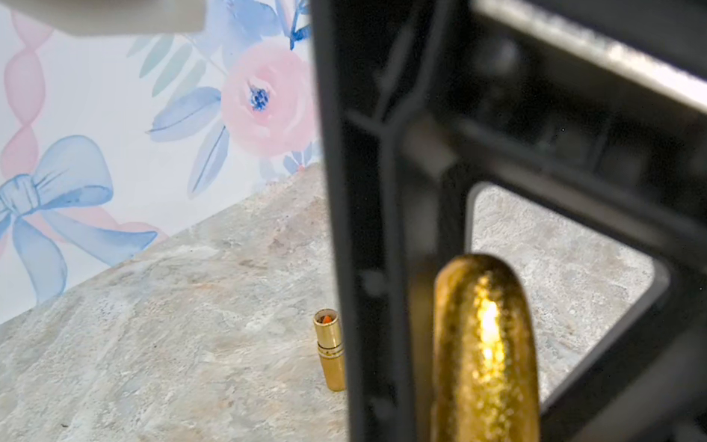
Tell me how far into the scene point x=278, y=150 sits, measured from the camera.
About 67.7 centimeters.
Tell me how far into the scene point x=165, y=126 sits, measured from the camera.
About 58.0 centimeters.
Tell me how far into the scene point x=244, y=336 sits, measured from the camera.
About 43.0 centimeters.
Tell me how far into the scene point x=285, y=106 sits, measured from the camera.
About 67.3 centimeters.
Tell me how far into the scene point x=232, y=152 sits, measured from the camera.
About 63.4 centimeters.
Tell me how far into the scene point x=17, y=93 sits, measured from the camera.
About 49.7 centimeters.
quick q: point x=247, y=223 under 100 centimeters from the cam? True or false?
True.
